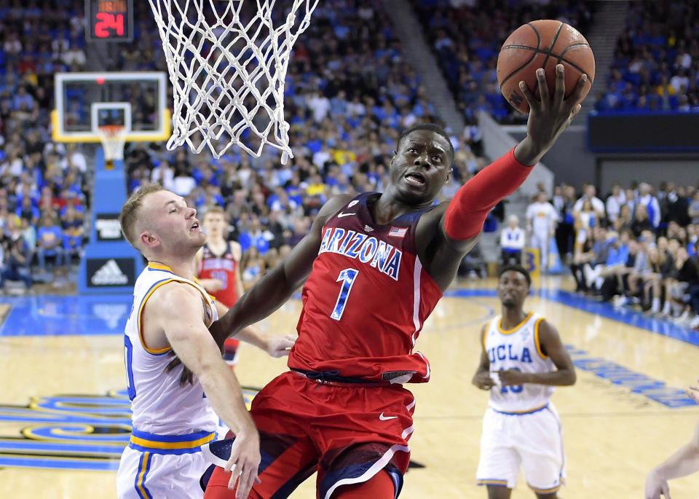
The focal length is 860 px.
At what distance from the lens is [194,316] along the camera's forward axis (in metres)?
3.18

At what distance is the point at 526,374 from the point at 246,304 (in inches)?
86.6

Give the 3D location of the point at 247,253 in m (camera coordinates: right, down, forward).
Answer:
(-1.77, 0.08, 14.82)

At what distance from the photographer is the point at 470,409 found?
764 centimetres

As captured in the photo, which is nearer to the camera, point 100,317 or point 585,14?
point 100,317

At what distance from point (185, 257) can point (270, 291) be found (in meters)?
0.46

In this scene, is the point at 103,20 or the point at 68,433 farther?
the point at 103,20

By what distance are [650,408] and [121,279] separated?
31.5 feet

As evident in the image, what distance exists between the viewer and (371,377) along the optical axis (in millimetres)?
2932

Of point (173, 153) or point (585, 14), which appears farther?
point (585, 14)

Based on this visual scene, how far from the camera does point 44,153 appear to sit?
59.2 feet

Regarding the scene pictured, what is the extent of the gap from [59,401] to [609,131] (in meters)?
17.3

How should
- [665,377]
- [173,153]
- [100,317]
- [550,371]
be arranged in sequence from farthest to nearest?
[173,153], [100,317], [665,377], [550,371]

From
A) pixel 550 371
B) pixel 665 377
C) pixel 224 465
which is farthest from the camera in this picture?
pixel 665 377

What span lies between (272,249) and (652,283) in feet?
21.3

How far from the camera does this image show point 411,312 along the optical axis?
304 centimetres

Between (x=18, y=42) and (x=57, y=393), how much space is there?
15.1 m

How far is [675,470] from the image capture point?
313cm

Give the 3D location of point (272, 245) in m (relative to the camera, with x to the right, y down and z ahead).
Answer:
(-1.41, -0.08, 15.73)

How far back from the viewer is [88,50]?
21.1 meters

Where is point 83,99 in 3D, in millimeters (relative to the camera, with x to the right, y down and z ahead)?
(-5749, -3240, 18500)

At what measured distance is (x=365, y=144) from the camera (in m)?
19.5

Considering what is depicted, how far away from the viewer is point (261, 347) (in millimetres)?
3703
